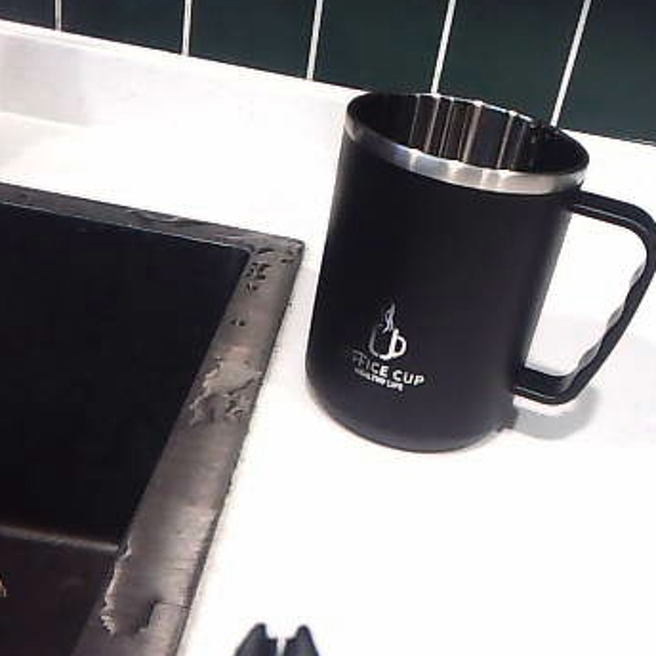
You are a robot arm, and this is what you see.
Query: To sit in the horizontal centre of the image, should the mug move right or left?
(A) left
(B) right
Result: A
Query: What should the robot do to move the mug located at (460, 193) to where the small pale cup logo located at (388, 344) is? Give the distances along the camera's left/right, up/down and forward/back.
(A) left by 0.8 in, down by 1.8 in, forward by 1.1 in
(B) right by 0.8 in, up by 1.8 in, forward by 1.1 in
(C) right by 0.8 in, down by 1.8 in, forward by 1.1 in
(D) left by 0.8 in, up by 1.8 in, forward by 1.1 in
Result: A
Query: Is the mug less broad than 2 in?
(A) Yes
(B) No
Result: B
